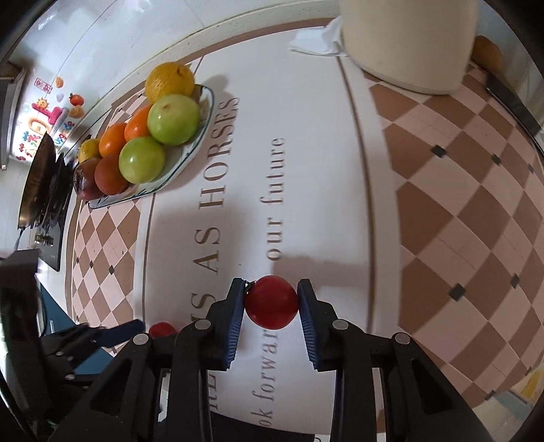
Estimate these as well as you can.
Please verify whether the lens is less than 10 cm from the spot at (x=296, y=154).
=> No.
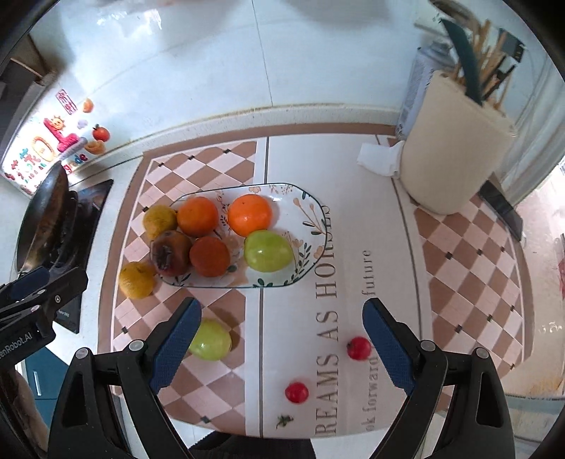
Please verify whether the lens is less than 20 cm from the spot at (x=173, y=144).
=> No.
